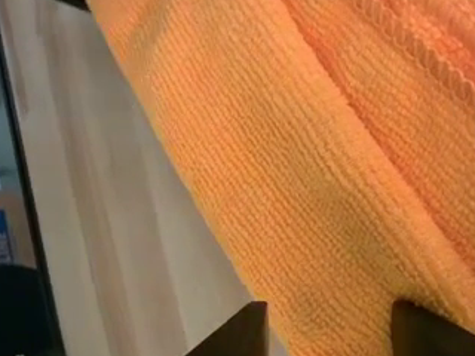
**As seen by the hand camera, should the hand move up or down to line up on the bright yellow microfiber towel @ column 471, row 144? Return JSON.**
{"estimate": "up"}

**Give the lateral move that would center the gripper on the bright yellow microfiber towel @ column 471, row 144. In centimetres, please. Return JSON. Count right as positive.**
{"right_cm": 2.5}

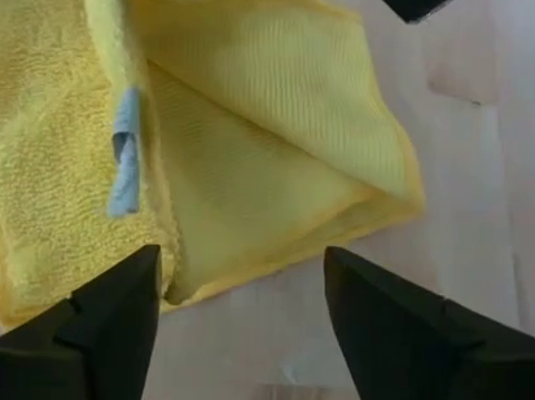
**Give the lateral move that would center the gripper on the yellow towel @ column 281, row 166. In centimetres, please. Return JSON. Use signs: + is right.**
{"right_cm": 2.0}

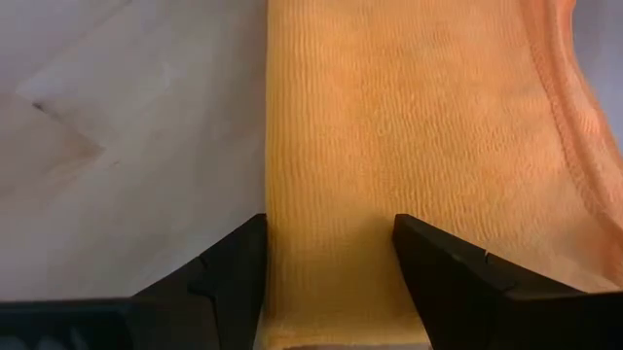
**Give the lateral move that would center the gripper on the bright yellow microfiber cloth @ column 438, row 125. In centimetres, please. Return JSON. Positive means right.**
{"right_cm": 4.2}

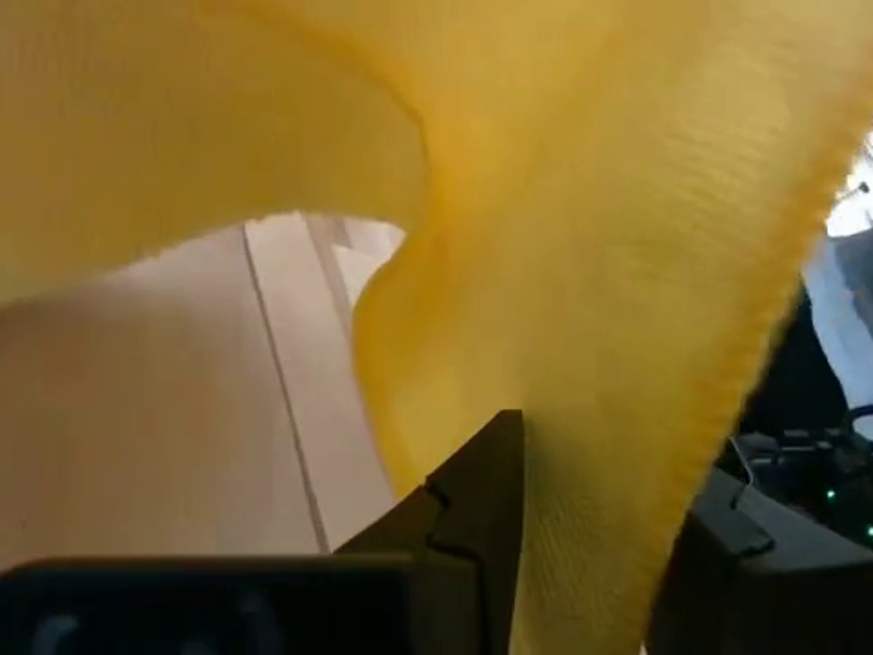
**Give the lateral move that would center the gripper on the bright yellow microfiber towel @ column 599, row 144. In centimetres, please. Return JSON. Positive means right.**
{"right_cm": 0.3}

